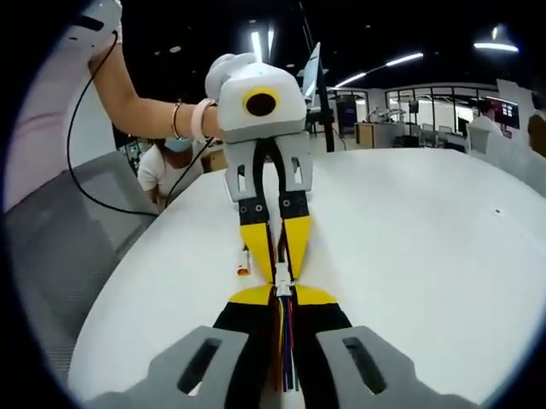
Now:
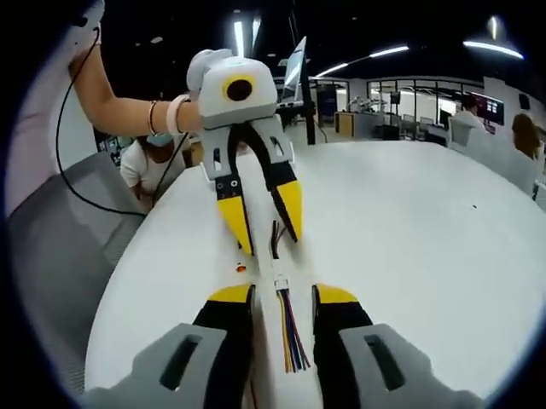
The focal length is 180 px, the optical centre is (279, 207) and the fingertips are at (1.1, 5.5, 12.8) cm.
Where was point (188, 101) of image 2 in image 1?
[214, 106]
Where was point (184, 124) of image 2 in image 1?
[209, 130]
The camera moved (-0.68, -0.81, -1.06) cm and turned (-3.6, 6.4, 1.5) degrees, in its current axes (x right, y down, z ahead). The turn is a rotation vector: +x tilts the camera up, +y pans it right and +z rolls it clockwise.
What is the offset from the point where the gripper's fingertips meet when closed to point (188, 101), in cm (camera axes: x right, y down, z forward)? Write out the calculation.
Match in image 1: (214, 106)
Lens distortion: too large to triangulate
Depth ≈ 19.0 cm
Right of the camera ≈ -12.2 cm
Down from the camera ≈ -14.4 cm
From the fingertips = (right, down, depth) - fingertips = (-12.2, -14.4, 19.0) - (1.1, 5.5, 12.8) = (-13.3, -19.9, 6.2) cm
Is that point where the fingertips would close? no
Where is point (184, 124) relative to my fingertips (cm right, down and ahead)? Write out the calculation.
Match in image 1: (209, 130)
Lens distortion: too large to triangulate
Depth ≈ 19.3 cm
Right of the camera ≈ -12.3 cm
Down from the camera ≈ -10.8 cm
From the fingertips = (right, down, depth) - fingertips = (-12.3, -10.8, 19.3) - (1.1, 5.5, 12.8) = (-13.4, -16.3, 6.5) cm
Is that point where the fingertips would close? no
